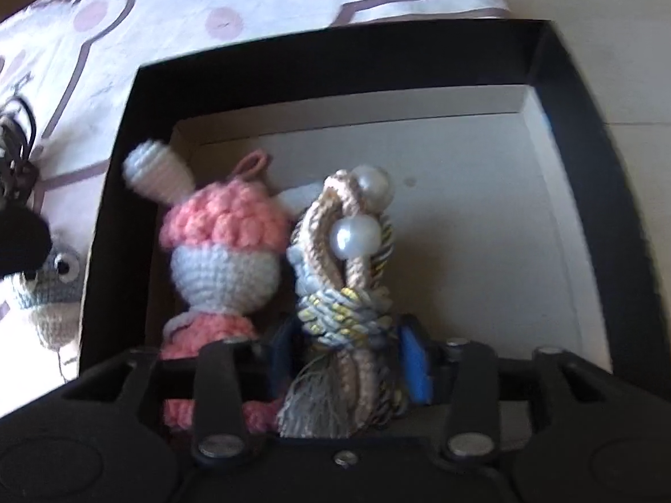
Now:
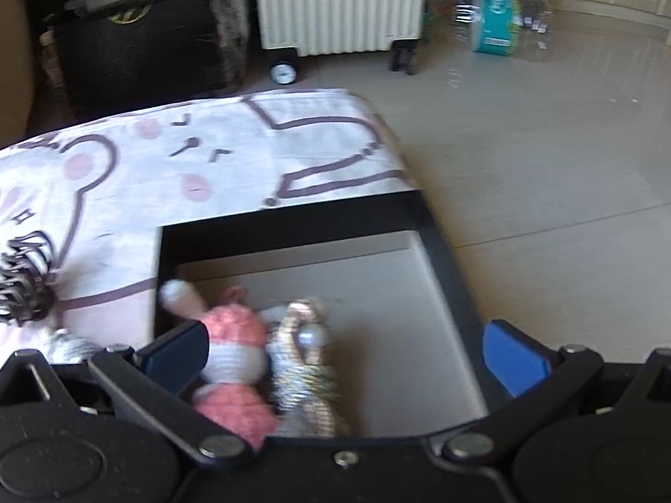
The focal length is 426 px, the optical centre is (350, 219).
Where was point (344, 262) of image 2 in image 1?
[423, 123]
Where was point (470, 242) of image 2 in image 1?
hidden
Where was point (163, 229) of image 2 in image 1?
[143, 69]
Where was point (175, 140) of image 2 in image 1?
out of view
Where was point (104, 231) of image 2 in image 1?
[104, 86]
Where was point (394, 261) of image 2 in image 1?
[499, 128]
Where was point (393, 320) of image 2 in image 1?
[490, 218]
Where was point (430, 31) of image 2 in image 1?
out of view
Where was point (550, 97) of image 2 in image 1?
out of view
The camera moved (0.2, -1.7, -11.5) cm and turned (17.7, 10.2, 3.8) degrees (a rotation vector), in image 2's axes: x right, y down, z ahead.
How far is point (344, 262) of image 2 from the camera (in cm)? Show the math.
Same point in image 1: (423, 123)
Lens distortion: small
Corrected for the turn = (423, 123) rotated by (-17.7, -10.2, -3.8) degrees = (343, 255)
Shift in y = 255 - 262 = -7 px, too small to triangulate
Depth ≈ 35.0 cm
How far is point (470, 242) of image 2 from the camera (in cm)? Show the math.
Same point in image 1: hidden, so can't triangulate
Depth ≈ 59.9 cm
